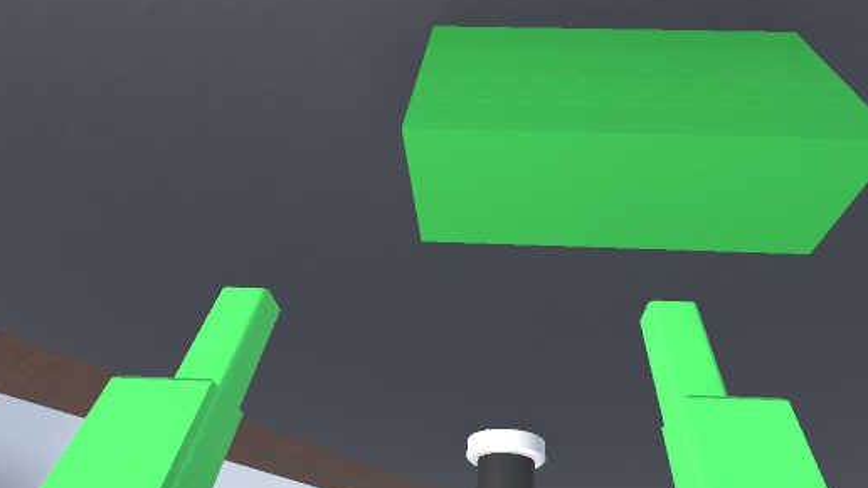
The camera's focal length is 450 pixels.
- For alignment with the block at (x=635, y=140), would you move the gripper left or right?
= right
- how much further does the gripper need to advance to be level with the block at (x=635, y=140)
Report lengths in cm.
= 3.3
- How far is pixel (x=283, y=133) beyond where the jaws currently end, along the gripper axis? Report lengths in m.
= 0.104
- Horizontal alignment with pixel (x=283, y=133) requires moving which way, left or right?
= left
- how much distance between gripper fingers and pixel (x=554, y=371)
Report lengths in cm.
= 28.7
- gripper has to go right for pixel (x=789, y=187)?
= Yes
